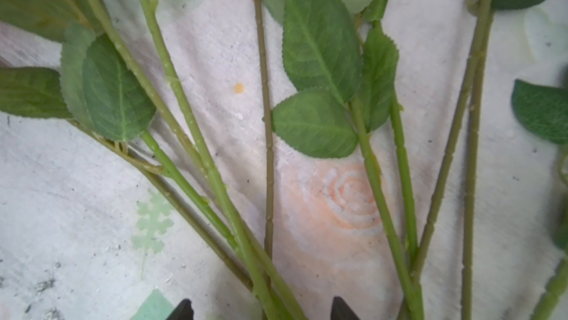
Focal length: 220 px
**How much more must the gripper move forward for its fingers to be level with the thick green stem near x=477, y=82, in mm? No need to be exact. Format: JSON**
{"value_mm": 76}

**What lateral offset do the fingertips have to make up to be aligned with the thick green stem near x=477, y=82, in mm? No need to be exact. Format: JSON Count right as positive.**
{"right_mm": 126}

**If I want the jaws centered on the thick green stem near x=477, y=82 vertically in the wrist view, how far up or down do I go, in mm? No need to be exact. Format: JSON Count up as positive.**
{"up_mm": 81}

